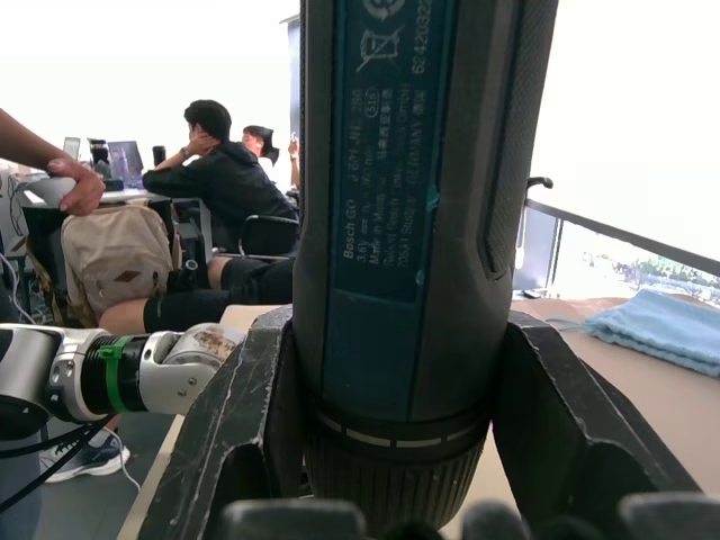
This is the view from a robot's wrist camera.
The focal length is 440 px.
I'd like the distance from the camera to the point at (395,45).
0.056 m
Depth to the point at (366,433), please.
0.075 m
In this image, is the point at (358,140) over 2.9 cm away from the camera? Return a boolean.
true
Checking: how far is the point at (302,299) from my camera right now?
0.072 m
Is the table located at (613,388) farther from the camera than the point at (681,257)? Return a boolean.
false
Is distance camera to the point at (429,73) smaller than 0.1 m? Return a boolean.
true
